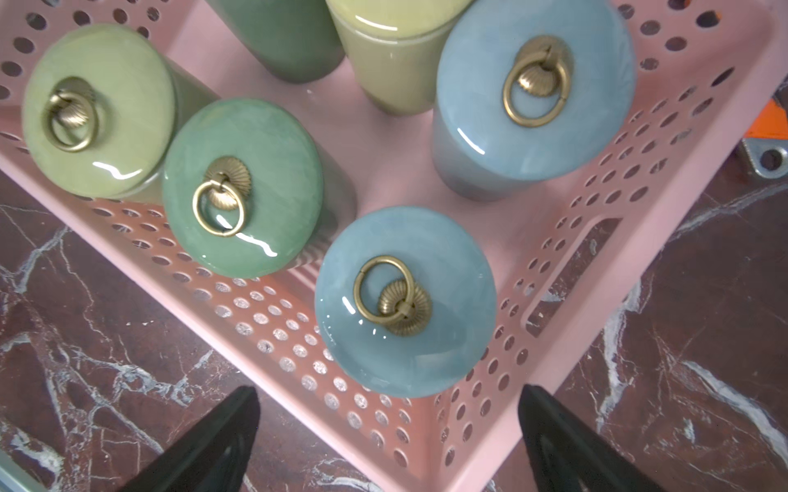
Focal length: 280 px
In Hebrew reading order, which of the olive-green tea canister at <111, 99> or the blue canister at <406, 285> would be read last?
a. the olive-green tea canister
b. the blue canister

a

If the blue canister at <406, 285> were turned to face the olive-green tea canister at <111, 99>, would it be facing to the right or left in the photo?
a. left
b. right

a

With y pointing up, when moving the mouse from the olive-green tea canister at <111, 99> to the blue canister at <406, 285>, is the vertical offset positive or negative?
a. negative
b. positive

a

